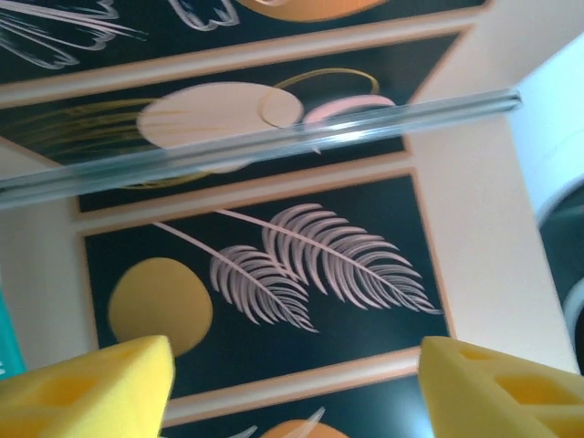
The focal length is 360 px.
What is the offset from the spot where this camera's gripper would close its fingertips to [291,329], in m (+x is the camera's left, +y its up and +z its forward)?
(-0.001, -0.157, 0.541)

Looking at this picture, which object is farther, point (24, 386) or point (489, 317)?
point (489, 317)

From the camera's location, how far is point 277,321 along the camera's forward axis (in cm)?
63.6

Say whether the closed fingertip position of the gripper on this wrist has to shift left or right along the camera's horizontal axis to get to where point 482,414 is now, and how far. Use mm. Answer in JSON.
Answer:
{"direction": "right", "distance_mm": 34}

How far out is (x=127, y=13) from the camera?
0.309 metres

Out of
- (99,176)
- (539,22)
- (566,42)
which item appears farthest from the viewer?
(99,176)

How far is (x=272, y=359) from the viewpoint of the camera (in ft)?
2.062

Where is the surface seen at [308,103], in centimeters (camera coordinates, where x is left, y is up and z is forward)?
(-2.9, 18.3, 56.0)

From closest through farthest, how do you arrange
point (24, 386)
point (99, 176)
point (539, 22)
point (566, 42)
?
point (24, 386), point (539, 22), point (566, 42), point (99, 176)

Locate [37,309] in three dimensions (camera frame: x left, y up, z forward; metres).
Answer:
(0.444, -0.156, 0.628)

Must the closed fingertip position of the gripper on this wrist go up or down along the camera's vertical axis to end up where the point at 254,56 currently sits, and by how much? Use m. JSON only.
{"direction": "up", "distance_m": 0.221}

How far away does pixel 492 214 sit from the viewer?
66.3cm

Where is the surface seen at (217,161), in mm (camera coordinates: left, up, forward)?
(132, 109, 655)

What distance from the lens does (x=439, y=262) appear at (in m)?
0.652

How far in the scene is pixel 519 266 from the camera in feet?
2.143

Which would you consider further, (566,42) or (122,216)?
(122,216)

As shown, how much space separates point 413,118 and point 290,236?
0.314 metres

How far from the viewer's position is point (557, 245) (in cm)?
186.5

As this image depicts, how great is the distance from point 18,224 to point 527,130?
2187mm

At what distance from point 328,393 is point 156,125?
1.717 ft

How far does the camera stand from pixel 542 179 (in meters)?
1.873

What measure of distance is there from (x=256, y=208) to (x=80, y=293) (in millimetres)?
346

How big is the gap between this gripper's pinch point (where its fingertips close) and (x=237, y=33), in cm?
35.5

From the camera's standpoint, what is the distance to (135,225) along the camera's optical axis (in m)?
0.651

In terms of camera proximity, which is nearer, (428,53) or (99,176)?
(428,53)

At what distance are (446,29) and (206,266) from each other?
507 millimetres

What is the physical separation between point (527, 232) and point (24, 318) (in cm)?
91.8
